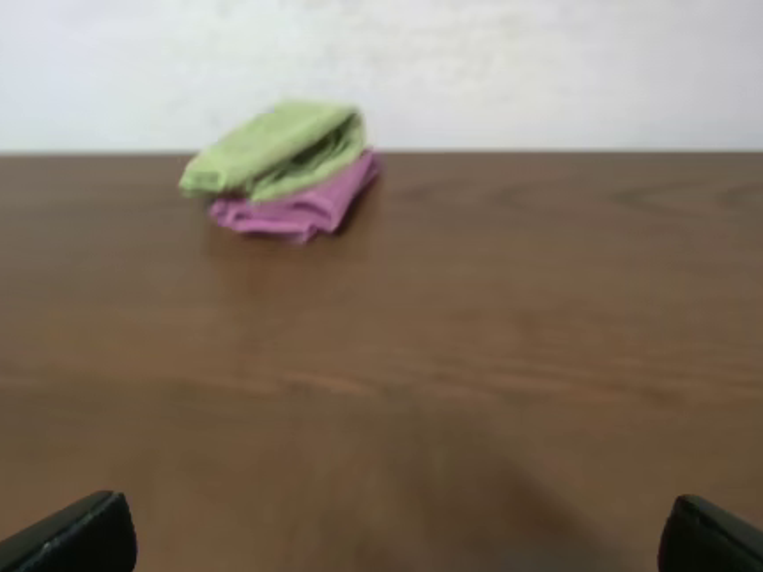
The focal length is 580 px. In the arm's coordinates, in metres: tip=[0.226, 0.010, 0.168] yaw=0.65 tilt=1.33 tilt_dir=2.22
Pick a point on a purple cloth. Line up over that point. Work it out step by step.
Purple cloth: pixel (300, 215)
Spot straight below the gripper: below the image
Offset right in the image ≈ -0.081 m
Offset up in the image ≈ 0.372 m
Image right, in the arm's axes = (cos(yaw), sin(yaw)) = (cos(0.65), sin(0.65)) = (0.796, 0.605)
Image up, in the arm's axes = (-sin(yaw), cos(yaw)) = (-0.605, 0.796)
Move = offset right · image right + offset up · image up = -0.081 · (0.796, 0.605) + 0.372 · (-0.605, 0.796) = (-0.290, 0.247) m
Goal = tip + move = (0.226, 0.010) + (-0.290, 0.247) = (-0.064, 0.257) m
Distance to move = √((-0.290)² + 0.247²) = 0.381 m
Lined up before moving (within 0.02 m)? 0.381 ≥ 0.02, so no
